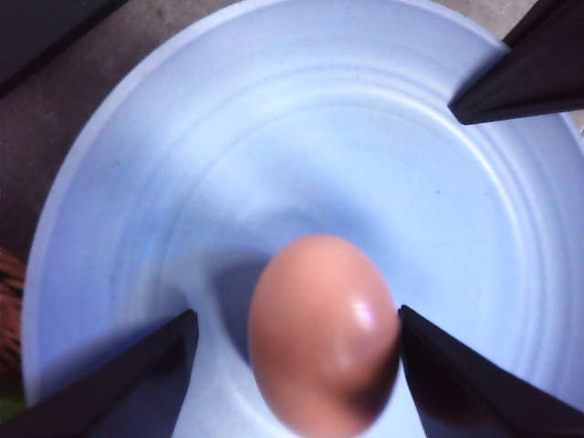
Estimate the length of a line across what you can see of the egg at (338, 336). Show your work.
Real size ≈ 4.1 cm
Endpoints: (248, 336), (398, 336)
Size in the image = 398 - 248 = 150 px
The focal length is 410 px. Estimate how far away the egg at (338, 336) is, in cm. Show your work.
Distance = focal length · real size / size in the image = 410 · 4.1 / 150 = 11.2 cm
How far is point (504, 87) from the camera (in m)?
0.14
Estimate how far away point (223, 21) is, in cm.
11.1
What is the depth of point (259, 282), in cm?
12.3
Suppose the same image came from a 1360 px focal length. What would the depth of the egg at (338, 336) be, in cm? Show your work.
Distance = focal length · real size / size in the image = 1360 · 4.1 / 150 = 37.2 cm
